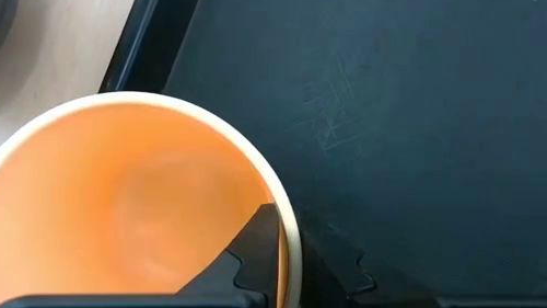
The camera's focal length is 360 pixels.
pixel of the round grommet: Not found.
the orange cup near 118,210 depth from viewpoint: 13.6 cm.
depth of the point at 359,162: 20.0 cm.
